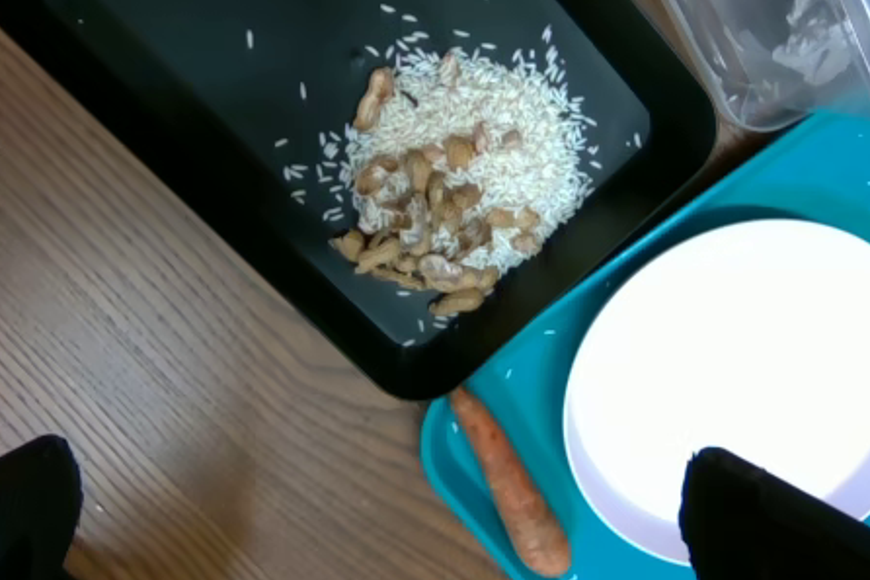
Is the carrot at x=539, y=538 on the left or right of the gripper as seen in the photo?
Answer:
right
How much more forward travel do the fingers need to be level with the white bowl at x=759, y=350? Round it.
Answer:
20 centimeters
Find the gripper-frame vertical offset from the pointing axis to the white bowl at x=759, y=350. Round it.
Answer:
12 centimeters down
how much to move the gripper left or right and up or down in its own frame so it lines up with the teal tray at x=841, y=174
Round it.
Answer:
22 centimeters right and 3 centimeters down
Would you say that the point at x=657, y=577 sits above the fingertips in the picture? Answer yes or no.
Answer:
no
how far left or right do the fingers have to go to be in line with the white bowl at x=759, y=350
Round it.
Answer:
19 centimeters right
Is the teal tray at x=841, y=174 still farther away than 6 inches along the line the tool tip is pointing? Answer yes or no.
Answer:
yes
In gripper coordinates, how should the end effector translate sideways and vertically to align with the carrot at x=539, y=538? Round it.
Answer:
8 centimeters right and 20 centimeters down
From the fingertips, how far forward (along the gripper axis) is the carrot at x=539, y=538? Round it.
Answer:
15 centimeters
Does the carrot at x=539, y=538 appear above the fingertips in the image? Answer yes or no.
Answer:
no
